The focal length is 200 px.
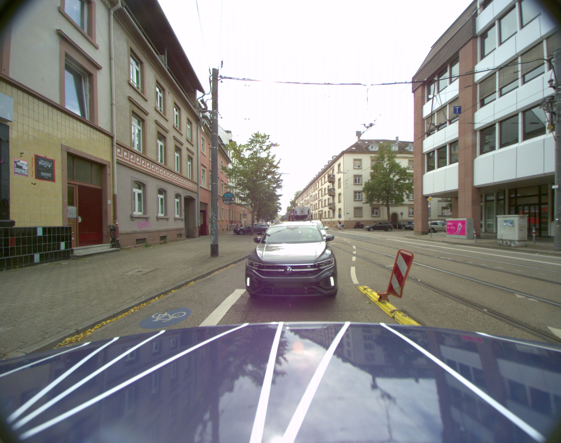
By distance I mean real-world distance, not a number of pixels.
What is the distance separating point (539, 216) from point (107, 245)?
2597 centimetres

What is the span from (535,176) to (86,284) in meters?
20.4

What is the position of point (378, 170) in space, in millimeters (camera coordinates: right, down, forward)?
(15988, -8715, 32612)

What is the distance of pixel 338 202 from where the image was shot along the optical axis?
42949mm

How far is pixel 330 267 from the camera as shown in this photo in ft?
11.6

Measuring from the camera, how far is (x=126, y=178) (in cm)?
957

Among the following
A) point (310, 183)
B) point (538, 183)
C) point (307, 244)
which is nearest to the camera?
point (307, 244)

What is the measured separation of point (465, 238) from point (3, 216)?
22.5 metres

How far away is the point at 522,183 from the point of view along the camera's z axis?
41.2 feet

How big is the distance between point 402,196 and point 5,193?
123 feet

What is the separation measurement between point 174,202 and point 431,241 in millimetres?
19523

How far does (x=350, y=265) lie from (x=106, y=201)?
34.0 ft

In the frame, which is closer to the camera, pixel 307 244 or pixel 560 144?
pixel 307 244

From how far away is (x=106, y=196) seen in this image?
8.41 m

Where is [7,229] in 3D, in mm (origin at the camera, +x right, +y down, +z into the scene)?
(-7245, 148, 5197)

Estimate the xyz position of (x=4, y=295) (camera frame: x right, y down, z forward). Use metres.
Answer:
(-5.76, 1.49, 4.09)

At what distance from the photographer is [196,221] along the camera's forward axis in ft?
59.7

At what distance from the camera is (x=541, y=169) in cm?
1070

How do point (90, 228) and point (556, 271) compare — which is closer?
point (556, 271)

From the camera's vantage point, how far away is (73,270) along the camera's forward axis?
610 centimetres

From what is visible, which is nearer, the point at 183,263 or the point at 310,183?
the point at 183,263

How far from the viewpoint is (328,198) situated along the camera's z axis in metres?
50.7

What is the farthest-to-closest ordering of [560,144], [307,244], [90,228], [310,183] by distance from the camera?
[310,183] > [560,144] > [90,228] > [307,244]
